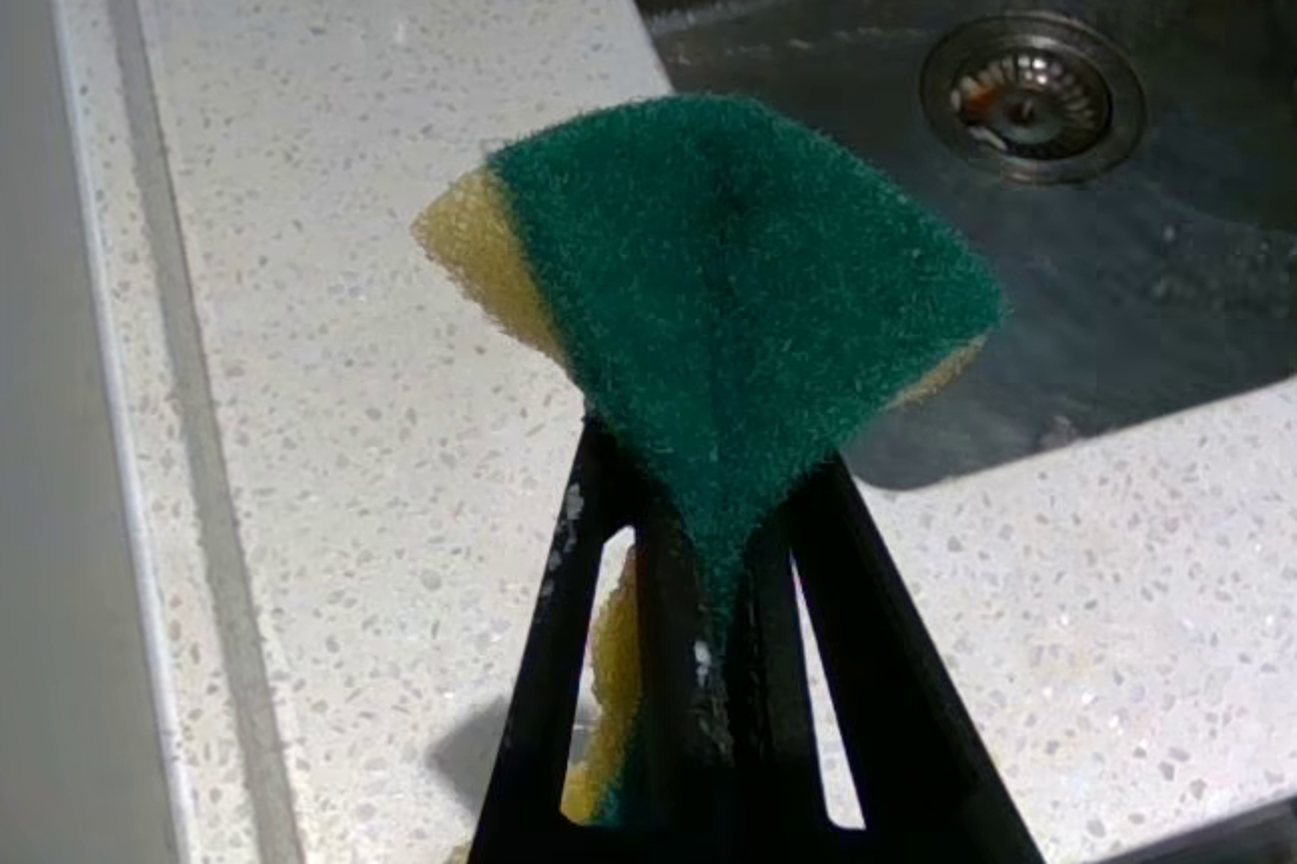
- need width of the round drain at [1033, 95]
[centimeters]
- 11.7 cm
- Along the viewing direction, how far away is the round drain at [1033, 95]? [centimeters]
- 69.0 cm
